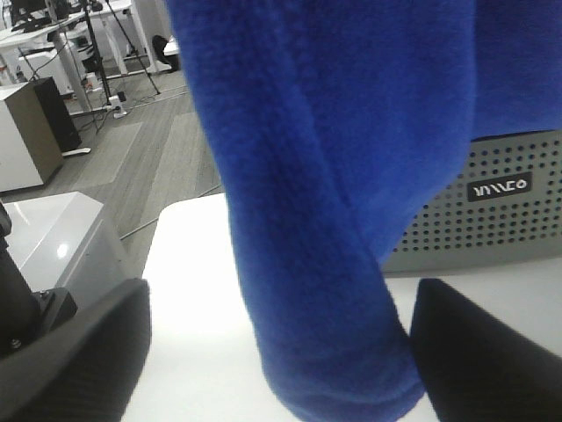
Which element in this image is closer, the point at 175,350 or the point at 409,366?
the point at 409,366

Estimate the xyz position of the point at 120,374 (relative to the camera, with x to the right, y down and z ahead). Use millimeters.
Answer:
(-36, 40, 100)

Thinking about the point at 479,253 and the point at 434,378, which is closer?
the point at 434,378

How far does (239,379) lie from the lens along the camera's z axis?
1.310 ft

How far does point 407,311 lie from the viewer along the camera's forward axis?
1.401 ft

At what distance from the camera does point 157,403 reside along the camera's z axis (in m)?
0.393

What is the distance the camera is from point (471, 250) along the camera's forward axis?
436 millimetres

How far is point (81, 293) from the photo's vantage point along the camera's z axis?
110.9 cm

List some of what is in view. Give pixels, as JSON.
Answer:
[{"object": "towel", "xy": [316, 202]}]

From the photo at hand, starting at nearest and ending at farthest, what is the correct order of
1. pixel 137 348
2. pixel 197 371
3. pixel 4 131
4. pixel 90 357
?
pixel 90 357
pixel 137 348
pixel 197 371
pixel 4 131

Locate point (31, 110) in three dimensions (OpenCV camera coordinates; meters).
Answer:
(-1.411, -0.482, 2.505)

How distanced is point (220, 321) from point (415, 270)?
210mm

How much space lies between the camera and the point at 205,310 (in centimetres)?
48.0

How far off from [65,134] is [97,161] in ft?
1.290

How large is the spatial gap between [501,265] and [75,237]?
1056 millimetres

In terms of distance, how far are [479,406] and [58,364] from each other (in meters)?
0.078

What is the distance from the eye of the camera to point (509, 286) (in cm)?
43.2

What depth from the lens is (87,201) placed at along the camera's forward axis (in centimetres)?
133.2
